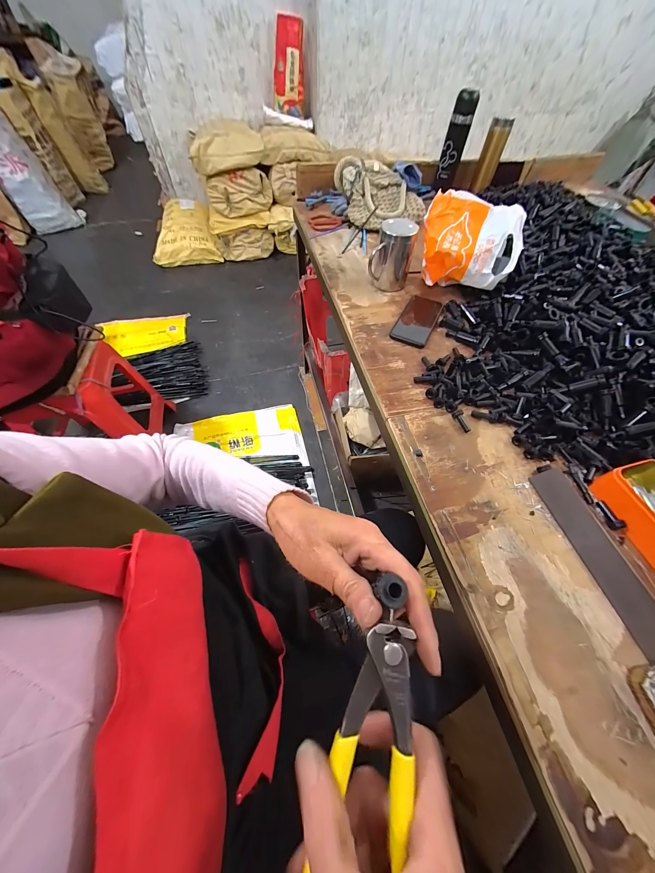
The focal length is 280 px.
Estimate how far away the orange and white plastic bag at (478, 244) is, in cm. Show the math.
Opposite edges: (423, 240), (523, 240)
Physical size: about 21.2 cm
Apparent size = 523 - 423 = 100 px
Depth = focal length * physical size / apparent size = 280 * 21.2 / 100 = 59.4 cm
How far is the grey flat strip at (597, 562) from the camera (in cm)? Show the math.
Opposite edges: (538, 469), (654, 645)
Physical size: about 26.2 cm
Apparent size = sqrt((654 - 538)^2 + (645 - 469)^2) = 211 px
Depth = focal length * physical size / apparent size = 280 * 26.2 / 211 = 34.8 cm
